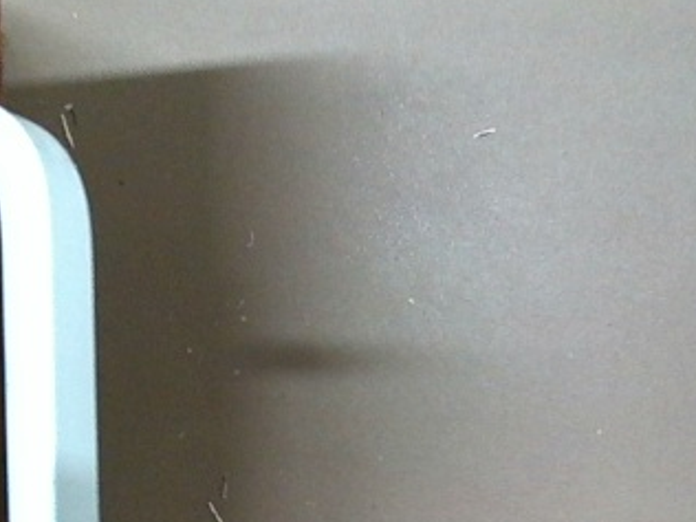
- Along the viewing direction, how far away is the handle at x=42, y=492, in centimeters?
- Roughly 11.4 centimeters from the viewpoint.
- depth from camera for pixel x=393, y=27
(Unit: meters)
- 0.270 meters, roughly.
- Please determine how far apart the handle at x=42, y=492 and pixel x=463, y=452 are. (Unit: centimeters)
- I'd say 16.2 centimeters.
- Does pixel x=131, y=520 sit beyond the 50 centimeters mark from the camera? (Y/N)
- N
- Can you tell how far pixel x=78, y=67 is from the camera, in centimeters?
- Somewhere near 29.5 centimeters.
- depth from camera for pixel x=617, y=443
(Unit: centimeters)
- The camera is 24.3 centimeters from pixel x=617, y=443.
